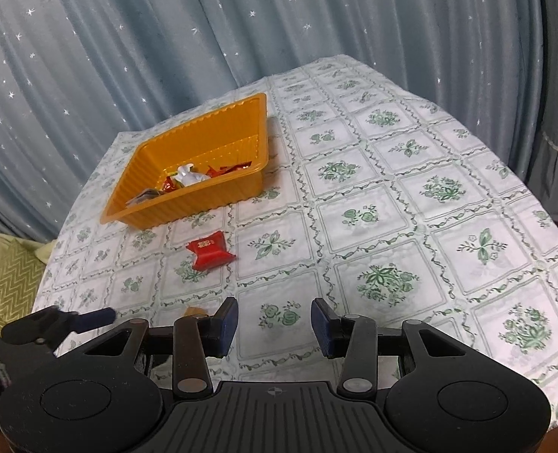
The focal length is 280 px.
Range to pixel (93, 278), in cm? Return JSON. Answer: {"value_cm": 38.0}
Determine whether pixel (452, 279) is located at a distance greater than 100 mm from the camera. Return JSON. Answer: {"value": true}
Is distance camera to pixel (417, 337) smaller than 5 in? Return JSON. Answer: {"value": true}
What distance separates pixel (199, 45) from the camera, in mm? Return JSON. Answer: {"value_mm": 654}
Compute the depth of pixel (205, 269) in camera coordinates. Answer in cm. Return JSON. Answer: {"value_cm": 30.5}
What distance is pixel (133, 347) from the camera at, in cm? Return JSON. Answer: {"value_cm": 6.7}
